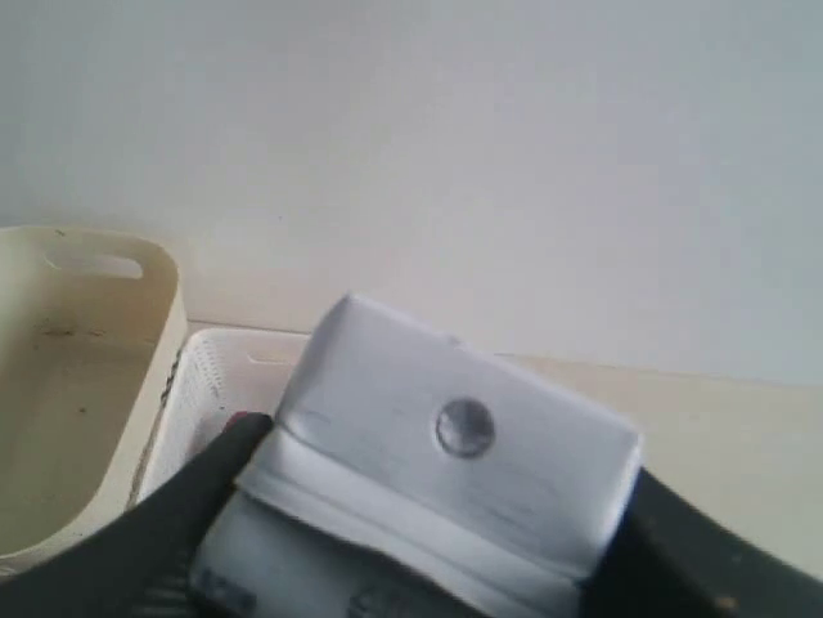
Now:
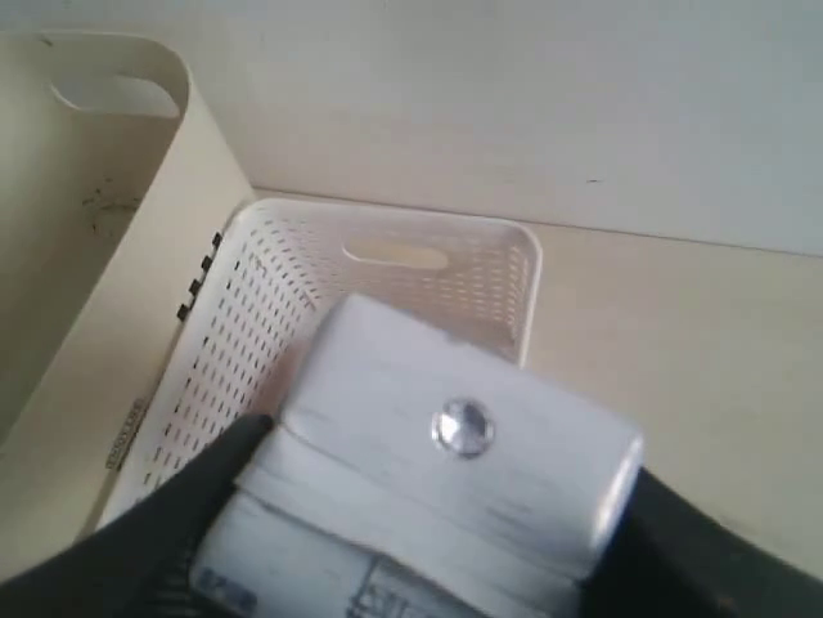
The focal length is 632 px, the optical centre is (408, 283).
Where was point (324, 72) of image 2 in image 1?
[240, 257]
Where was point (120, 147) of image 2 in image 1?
[79, 293]
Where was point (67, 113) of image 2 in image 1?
[49, 272]
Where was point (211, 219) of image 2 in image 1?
[175, 341]
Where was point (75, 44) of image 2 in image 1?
[82, 236]
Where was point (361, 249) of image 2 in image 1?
[259, 356]
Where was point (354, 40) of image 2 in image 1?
[263, 244]
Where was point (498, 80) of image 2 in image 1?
[340, 267]
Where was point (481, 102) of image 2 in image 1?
[329, 276]
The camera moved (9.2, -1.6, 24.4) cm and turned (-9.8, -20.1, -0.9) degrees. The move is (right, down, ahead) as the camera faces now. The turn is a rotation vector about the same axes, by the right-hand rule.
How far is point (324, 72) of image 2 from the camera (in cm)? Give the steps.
In image 1: (240, 257)
Lens distortion: small
With the camera's turn undone = (240, 257) rotated by (9.8, 20.1, 0.9) degrees = (466, 147)
Disparity in x = 466 - 324 = 142 px
Pixels from centre = 466 - 408 = 58 px
Depth = (focal length × move right - pixels from centre × move ahead) / disparity = (632 × 9.2 - 58 × 24.4) / 142 = (5814.4 - 1415.2) / 142 = 4399.2 / 142 = 31.0 cm
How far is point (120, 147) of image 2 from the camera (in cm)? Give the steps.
In image 1: (79, 293)
Lens distortion: small
With the camera's turn undone = (79, 293) rotated by (9.8, 20.1, 0.9) degrees = (325, 185)
Disparity in x = 325 - 120 = 205 px
Pixels from centre = 325 - 408 = -83 px
Depth = (focal length × move right - pixels from centre × move ahead) / disparity = (632 × 9.2 - (-83) × 24.4) / 205 = (5814.4 - (-2025.2)) / 205 = 7839.6 / 205 = 38.2 cm
